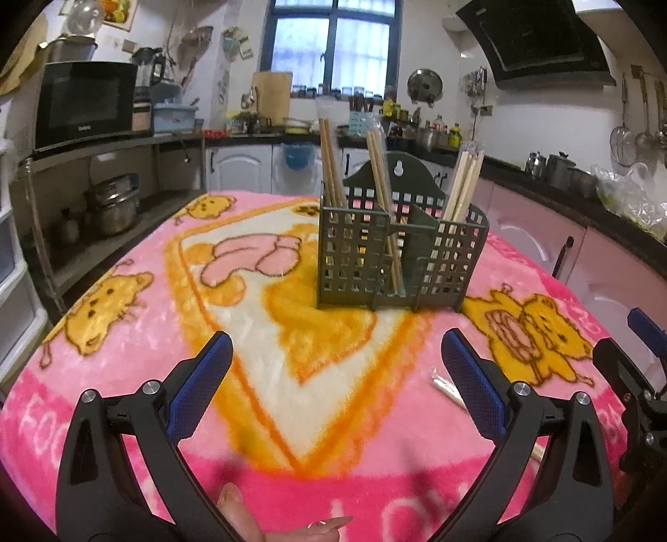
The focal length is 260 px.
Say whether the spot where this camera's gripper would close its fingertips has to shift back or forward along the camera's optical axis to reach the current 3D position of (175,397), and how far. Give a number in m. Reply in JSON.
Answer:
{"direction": "back", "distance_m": 0.069}

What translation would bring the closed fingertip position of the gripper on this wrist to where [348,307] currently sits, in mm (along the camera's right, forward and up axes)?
(17, 142, -10)

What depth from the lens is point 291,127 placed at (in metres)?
1.595

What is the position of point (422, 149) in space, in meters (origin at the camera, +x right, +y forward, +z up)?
(0.557, 1.416, 0.723)

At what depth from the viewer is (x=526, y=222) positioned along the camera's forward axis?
21.10 inches

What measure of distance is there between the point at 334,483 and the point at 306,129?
1.849 m

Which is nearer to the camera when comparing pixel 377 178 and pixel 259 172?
pixel 377 178

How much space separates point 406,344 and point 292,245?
0.245 metres

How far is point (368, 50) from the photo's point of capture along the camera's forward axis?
159.2 cm

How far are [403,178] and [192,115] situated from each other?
1445mm

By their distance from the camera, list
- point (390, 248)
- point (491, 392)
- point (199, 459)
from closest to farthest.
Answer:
point (491, 392) < point (199, 459) < point (390, 248)

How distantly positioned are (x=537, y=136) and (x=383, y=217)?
4.576 ft

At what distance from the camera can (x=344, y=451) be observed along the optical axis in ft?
0.438

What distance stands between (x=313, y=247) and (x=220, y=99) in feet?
6.014

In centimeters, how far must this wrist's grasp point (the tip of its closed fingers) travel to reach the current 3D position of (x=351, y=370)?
8.6

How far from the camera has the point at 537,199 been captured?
0.476 meters

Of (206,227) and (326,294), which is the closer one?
(326,294)

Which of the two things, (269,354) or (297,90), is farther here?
(297,90)

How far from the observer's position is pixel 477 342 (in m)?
0.231

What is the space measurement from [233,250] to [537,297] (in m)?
0.486

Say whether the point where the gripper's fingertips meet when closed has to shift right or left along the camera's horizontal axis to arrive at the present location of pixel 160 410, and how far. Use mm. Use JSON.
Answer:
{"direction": "left", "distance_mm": 53}

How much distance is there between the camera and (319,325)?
24.4 centimetres

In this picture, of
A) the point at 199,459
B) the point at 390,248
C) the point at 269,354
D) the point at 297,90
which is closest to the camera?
the point at 199,459

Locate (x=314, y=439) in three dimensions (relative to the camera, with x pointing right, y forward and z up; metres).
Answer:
(-0.012, 0.140, -0.114)

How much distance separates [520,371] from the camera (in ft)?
0.624

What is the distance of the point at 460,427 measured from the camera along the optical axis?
0.146 m

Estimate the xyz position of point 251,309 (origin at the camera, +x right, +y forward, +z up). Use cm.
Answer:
(-8.6, 25.7, -4.6)
